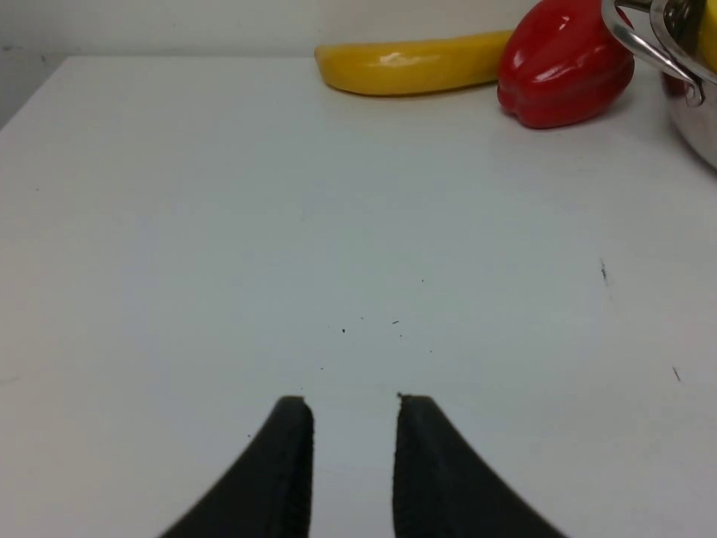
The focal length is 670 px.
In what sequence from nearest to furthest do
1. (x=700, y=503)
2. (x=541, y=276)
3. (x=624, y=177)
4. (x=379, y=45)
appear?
1. (x=700, y=503)
2. (x=541, y=276)
3. (x=624, y=177)
4. (x=379, y=45)

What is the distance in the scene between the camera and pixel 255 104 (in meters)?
0.49

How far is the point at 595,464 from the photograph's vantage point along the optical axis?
0.26 metres

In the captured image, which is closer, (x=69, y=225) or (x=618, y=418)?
(x=618, y=418)

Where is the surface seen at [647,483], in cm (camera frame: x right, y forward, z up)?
(10.8, 25.6, -8.0)

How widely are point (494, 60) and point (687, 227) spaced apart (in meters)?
0.19

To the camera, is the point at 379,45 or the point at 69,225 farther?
the point at 379,45

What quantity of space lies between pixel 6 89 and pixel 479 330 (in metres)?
0.49

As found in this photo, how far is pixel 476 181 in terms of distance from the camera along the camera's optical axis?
414 mm

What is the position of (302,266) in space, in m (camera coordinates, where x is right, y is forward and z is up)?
(-0.030, 0.355, 0.001)

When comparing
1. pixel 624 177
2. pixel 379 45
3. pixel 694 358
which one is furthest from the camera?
pixel 379 45

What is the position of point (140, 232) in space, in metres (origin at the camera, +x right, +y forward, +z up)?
(-0.123, 0.379, 0.021)

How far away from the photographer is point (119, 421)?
28.0 centimetres

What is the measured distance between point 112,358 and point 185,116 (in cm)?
23.0

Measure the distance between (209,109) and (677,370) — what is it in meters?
0.35

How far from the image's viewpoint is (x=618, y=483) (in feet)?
0.84

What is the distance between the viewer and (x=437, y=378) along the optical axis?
0.29m

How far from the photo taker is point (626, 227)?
0.38m

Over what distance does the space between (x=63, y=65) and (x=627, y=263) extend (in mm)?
458

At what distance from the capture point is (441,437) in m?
0.10

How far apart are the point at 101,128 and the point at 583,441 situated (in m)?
0.37

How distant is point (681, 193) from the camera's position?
40.2 cm

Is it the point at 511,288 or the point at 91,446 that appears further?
the point at 511,288
